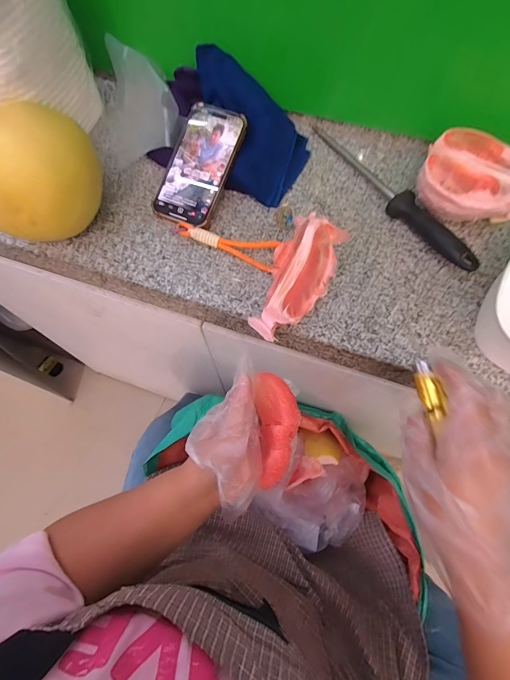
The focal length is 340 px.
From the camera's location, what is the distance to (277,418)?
0.309 meters

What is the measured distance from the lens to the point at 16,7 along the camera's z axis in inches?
13.08

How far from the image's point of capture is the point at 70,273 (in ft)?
1.397

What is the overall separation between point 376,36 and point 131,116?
1.852 feet

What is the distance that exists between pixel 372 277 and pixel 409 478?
0.733 feet

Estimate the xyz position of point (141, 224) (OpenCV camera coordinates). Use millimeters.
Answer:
(-139, -141, 418)

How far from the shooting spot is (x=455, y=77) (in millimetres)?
721

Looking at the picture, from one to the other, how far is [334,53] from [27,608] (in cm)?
95.0

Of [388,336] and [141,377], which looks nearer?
[388,336]

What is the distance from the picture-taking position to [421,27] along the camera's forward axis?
678 millimetres

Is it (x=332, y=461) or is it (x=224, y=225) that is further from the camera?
(x=332, y=461)

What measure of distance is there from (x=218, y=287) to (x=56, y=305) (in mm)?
757

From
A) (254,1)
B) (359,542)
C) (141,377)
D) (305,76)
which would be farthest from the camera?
(141,377)

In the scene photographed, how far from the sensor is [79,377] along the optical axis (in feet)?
3.704

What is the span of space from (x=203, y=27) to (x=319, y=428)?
0.721 metres

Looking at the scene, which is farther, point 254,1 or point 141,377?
point 141,377

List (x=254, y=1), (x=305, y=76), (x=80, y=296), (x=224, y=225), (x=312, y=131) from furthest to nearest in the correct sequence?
(x=80, y=296) → (x=305, y=76) → (x=254, y=1) → (x=312, y=131) → (x=224, y=225)

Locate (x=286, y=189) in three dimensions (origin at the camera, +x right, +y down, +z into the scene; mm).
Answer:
(41, -193, 434)

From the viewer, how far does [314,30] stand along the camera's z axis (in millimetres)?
661

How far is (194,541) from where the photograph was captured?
48.8 centimetres

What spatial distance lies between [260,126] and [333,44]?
435 millimetres

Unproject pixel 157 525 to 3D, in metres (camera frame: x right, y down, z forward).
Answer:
(-0.089, 0.169, 0.307)

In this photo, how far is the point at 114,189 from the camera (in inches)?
17.13
